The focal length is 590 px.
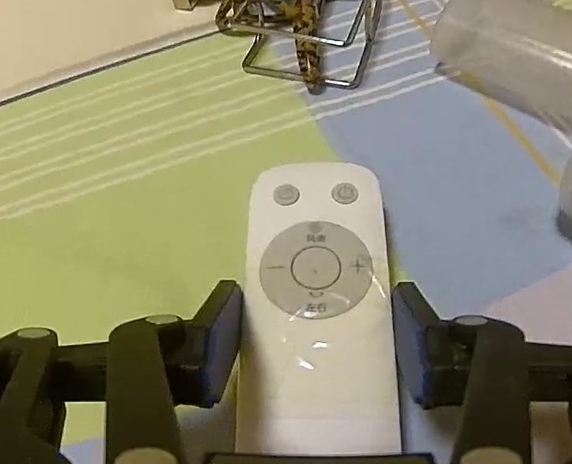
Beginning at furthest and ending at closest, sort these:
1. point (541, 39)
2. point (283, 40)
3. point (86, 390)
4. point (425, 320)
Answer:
point (283, 40) → point (541, 39) → point (425, 320) → point (86, 390)

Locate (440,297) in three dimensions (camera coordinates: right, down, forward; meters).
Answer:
(0.049, 0.022, 0.185)

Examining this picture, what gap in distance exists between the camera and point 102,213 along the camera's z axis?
0.216 m

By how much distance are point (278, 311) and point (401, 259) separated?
0.191 feet

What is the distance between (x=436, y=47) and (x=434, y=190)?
0.220 ft

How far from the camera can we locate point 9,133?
24.6 centimetres

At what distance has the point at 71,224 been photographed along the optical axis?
0.215m

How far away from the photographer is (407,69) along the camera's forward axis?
0.244 m

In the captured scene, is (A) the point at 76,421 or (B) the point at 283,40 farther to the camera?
(B) the point at 283,40

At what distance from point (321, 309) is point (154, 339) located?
0.203 ft

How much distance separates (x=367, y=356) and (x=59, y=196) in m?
0.142

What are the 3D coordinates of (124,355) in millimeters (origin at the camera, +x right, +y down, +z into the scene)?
(-26, 21, 93)

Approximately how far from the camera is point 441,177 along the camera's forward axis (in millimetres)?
212

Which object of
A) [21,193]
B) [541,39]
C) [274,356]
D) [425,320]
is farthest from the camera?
[21,193]

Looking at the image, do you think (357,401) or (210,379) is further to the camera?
(357,401)

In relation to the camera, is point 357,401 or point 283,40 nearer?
point 357,401

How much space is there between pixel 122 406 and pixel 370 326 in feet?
0.277

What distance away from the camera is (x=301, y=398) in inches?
5.61

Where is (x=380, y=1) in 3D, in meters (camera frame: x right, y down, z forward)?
(0.046, -0.112, 0.270)

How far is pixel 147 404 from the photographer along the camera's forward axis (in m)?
0.079

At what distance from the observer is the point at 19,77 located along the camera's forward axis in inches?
10.50

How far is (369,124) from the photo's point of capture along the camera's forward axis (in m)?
0.229

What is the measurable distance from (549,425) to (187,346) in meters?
0.105
